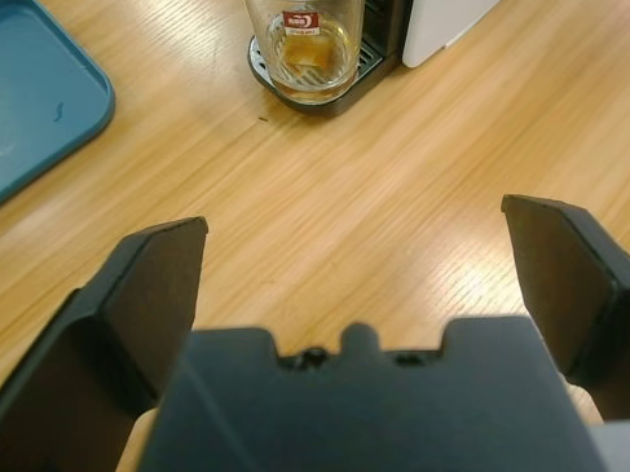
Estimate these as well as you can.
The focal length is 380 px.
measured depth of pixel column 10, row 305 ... 264 mm
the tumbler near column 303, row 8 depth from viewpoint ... 201 mm
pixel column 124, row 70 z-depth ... 319 mm
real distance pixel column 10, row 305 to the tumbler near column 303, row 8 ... 258 mm
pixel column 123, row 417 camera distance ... 85 mm
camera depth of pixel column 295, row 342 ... 247 mm
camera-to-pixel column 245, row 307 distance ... 256 mm
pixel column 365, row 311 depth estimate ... 250 mm
